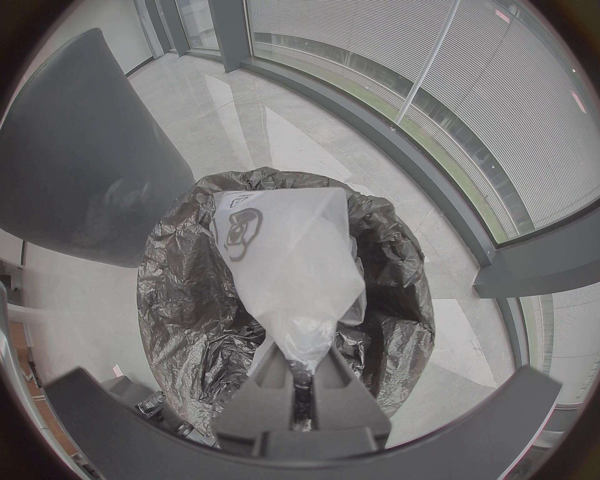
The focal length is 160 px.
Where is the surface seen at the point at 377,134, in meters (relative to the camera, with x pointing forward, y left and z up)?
(0.401, -0.234, 0.318)

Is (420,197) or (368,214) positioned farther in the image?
(420,197)

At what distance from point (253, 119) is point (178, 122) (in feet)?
1.134

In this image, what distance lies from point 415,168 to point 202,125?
0.716 m

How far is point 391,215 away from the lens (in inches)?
4.23

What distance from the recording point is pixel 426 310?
9.2cm

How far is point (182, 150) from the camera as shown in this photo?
1.406 ft

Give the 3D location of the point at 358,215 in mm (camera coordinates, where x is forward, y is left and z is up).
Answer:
(113, -44, 18)

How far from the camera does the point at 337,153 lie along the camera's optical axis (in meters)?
0.416

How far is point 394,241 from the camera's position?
0.347ft

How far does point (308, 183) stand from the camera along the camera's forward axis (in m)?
0.120

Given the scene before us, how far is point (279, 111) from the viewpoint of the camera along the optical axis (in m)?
0.469

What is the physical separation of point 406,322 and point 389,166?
452 millimetres

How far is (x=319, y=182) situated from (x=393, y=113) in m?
0.527

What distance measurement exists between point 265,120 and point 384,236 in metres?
0.552

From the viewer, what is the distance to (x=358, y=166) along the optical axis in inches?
15.97

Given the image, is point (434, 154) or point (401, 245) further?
point (434, 154)

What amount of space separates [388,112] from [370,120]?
78 millimetres

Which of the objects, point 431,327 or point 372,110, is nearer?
point 431,327

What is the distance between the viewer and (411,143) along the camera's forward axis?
383 millimetres

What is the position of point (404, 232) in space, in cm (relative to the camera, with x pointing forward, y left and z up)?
(10.5, -7.6, 0.6)
